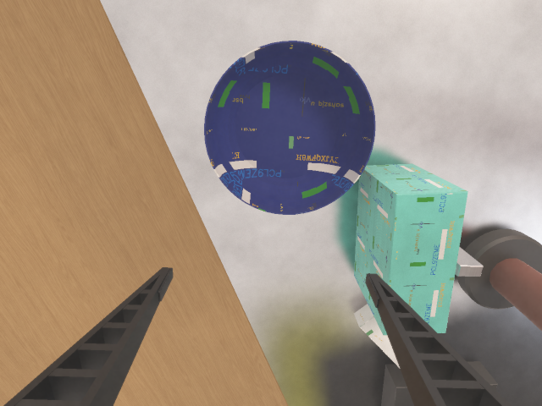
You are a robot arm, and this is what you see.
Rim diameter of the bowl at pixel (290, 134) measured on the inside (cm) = 14.0
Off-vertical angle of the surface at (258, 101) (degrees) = 90
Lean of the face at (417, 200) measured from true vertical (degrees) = 90
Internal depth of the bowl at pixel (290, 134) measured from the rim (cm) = 4.4
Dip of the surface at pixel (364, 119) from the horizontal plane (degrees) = 74
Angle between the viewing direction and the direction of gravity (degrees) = 18
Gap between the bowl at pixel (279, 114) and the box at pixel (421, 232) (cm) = 1.2
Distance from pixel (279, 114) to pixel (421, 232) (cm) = 16.1
